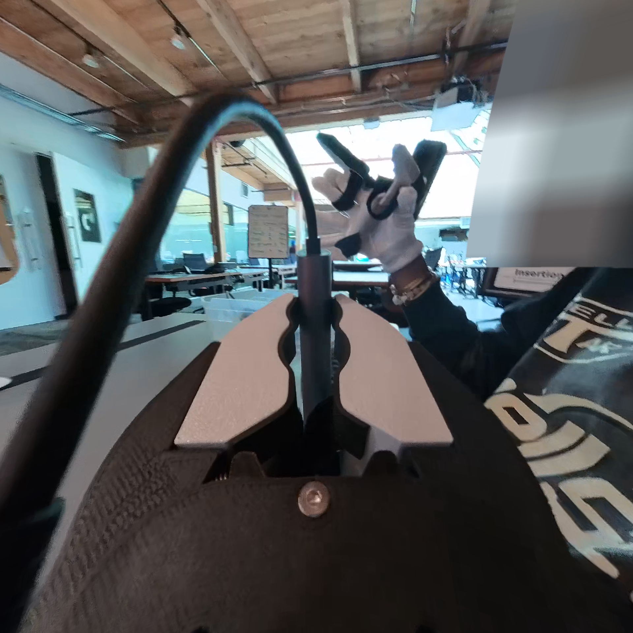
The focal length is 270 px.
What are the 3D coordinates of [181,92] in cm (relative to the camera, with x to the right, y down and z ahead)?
(-189.3, -313.4, 371.6)

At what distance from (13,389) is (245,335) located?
50.9cm

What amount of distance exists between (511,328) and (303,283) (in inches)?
14.17

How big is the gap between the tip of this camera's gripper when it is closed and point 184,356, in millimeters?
456

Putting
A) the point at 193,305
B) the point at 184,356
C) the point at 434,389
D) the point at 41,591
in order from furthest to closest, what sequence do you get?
the point at 193,305, the point at 184,356, the point at 41,591, the point at 434,389

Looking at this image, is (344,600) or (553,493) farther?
(553,493)

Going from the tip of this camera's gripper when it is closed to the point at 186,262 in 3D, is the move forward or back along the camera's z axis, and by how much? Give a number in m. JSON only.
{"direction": "forward", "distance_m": 3.793}

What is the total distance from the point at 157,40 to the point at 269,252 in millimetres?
3631

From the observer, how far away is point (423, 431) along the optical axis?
0.214ft

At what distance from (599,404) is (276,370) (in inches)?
9.95

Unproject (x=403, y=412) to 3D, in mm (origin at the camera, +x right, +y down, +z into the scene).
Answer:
(23, 25, 70)

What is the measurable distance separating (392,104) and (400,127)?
795mm

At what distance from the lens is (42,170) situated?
3.810 meters

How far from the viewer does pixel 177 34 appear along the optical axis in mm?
2872

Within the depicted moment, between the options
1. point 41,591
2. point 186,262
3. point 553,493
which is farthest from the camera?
point 186,262

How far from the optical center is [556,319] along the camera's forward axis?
0.290 meters

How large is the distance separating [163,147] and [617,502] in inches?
10.76

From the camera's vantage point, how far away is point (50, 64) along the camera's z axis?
331.6cm

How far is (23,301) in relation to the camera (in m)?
3.695

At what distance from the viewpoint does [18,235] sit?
11.819 feet

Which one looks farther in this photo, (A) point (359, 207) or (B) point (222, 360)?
(A) point (359, 207)

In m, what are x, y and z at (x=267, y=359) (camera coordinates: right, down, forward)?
(-0.016, 0.014, 0.086)

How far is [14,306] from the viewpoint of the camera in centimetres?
359.7

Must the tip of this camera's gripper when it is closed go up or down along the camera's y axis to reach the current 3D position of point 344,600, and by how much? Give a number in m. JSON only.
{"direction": "down", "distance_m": 0.051}

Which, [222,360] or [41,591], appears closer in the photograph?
[222,360]

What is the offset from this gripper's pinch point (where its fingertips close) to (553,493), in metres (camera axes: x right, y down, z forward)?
(0.168, 0.135, 0.044)

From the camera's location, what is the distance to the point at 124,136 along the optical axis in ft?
15.352
